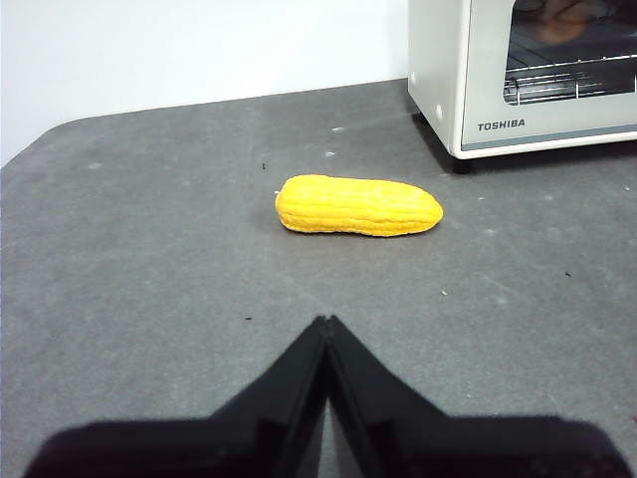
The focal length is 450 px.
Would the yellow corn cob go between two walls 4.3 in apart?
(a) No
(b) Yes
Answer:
(b) Yes
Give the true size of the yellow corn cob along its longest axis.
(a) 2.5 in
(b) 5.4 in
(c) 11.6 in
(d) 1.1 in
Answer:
(b) 5.4 in
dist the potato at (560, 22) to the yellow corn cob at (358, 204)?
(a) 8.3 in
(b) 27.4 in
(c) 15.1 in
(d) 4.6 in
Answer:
(a) 8.3 in
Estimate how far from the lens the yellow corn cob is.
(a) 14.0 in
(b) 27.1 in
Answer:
(a) 14.0 in
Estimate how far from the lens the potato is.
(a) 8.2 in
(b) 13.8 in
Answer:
(b) 13.8 in
